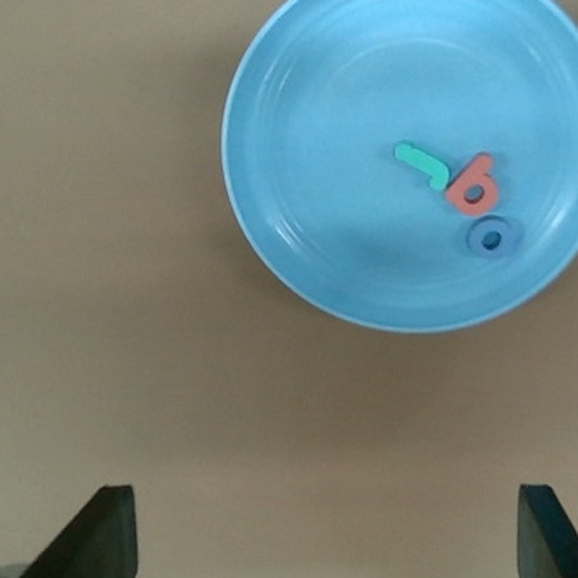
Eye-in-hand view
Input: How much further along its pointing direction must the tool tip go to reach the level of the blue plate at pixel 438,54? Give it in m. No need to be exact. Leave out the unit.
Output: 0.17
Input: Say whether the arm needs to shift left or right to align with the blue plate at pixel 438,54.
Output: right
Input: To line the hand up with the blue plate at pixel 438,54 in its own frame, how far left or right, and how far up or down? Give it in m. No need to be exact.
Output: 0.04 to the right / 0.15 up
